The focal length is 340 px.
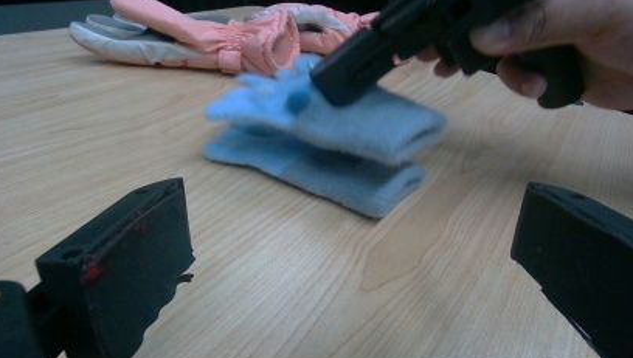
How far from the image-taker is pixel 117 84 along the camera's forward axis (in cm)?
29.8

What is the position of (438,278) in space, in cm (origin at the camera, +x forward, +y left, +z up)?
(15.9, -5.8, -4.7)

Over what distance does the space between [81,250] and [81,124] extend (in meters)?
0.227

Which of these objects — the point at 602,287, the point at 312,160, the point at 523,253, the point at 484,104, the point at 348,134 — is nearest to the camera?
the point at 602,287

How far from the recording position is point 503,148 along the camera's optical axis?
267mm

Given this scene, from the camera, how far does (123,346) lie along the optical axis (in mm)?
65

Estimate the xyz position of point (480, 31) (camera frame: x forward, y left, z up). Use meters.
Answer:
(0.155, -0.076, 0.068)

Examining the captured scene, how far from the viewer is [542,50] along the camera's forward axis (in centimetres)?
18.0

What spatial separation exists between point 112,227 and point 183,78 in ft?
0.951

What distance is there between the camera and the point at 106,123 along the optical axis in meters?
0.245

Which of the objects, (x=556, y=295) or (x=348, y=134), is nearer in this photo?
(x=556, y=295)

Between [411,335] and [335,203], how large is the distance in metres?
0.083

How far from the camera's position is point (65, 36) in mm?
388

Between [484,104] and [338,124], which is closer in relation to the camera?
[338,124]

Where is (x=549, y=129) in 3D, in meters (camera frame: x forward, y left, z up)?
(0.303, -0.213, 0.045)

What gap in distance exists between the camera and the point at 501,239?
184 millimetres

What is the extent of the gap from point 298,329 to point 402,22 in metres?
0.141

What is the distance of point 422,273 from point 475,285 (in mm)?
25

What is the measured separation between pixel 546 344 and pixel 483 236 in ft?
0.199

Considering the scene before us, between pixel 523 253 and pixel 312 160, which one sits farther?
pixel 312 160

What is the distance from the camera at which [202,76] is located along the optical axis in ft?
1.073

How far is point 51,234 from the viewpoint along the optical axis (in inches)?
6.29

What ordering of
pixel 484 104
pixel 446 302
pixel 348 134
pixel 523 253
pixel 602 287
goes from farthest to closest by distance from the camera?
pixel 484 104 → pixel 348 134 → pixel 446 302 → pixel 523 253 → pixel 602 287
